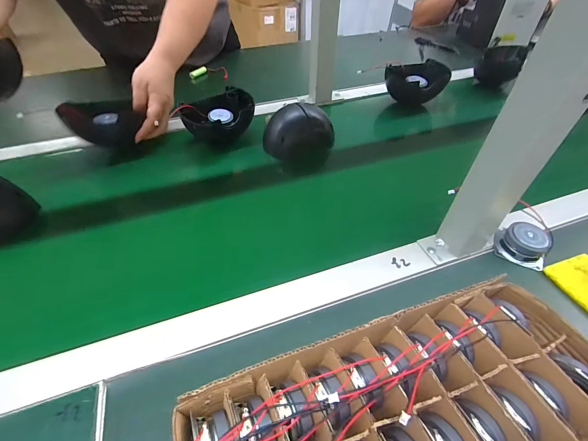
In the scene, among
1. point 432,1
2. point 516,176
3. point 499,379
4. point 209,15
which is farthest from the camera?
point 432,1

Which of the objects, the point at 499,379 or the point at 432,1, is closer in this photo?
the point at 499,379

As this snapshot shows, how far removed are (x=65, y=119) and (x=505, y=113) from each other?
602 millimetres

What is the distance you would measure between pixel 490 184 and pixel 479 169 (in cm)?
1.9

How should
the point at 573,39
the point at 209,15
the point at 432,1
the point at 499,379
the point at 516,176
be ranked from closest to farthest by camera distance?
the point at 573,39 < the point at 499,379 < the point at 516,176 < the point at 209,15 < the point at 432,1

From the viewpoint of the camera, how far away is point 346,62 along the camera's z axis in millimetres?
934

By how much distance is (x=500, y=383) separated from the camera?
22.6 cm

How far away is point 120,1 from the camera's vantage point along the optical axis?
2.015 feet

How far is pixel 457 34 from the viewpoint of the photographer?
0.955 meters

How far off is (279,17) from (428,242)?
251.7 cm

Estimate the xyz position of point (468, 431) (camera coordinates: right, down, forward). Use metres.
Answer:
(0.116, 0.141, 0.194)

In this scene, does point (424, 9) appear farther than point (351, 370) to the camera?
Yes

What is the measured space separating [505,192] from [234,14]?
2525 millimetres

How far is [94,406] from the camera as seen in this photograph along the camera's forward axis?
0.811 feet

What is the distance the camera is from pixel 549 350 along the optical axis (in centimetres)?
22.4

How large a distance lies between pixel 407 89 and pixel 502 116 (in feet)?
1.337

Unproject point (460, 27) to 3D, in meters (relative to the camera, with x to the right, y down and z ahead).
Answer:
(0.530, -0.617, 0.943)

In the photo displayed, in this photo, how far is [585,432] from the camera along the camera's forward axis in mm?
209

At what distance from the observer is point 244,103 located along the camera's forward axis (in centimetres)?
52.4

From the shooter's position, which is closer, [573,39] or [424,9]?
[573,39]

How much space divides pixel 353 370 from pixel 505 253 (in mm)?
257

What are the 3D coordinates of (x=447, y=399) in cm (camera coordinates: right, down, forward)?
(10.8, 12.6, 20.5)

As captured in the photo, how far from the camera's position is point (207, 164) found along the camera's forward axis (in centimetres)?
57.3
